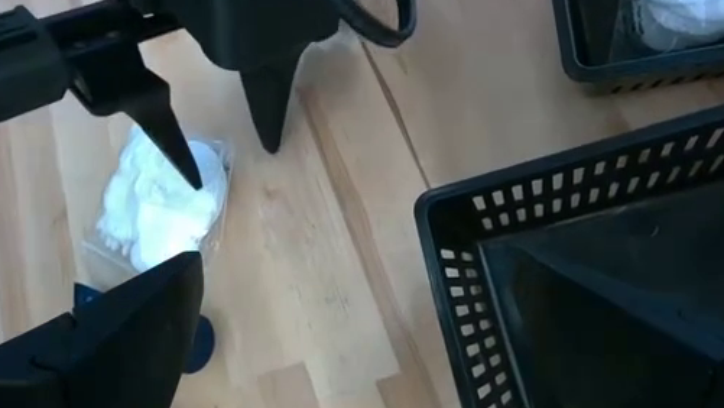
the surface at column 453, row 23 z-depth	23.9 cm.
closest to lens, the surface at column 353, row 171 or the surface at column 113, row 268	The surface at column 353, row 171.
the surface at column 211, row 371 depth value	24.5 cm.
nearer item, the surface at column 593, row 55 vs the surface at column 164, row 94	The surface at column 164, row 94.
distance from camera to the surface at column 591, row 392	8.6 cm.
